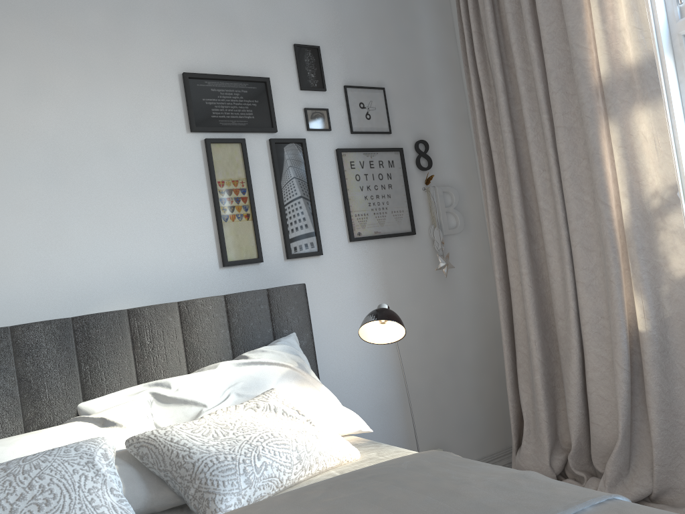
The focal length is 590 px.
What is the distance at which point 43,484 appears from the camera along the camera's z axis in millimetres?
1233

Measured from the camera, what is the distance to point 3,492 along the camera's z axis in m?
1.20

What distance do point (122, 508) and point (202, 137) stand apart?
147 centimetres

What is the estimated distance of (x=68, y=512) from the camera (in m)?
1.19

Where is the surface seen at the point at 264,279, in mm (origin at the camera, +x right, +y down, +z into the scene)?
(-313, 46, 2381)

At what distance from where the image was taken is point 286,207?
246 centimetres

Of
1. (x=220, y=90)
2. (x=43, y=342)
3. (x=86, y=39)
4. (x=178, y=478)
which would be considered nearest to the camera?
(x=178, y=478)

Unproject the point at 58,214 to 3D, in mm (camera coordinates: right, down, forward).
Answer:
(-963, -181, 2012)

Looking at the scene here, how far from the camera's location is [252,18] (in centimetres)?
248

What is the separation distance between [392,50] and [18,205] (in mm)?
1795

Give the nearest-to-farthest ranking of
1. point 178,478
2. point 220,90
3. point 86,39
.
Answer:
point 178,478
point 86,39
point 220,90

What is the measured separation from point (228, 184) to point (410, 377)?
3.89 feet

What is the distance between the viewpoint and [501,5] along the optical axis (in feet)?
8.42

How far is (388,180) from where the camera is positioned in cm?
275

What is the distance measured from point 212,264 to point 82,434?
842 mm

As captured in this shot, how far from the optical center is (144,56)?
7.29 feet

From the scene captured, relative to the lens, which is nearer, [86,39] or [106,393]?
[106,393]

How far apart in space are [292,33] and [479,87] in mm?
865

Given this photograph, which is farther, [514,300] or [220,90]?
[514,300]

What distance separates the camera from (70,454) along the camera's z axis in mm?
1334

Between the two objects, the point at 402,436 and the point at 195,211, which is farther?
the point at 402,436

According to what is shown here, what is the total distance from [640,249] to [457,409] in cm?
116

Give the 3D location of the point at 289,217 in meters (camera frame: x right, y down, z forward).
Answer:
(-0.22, -0.21, 2.46)
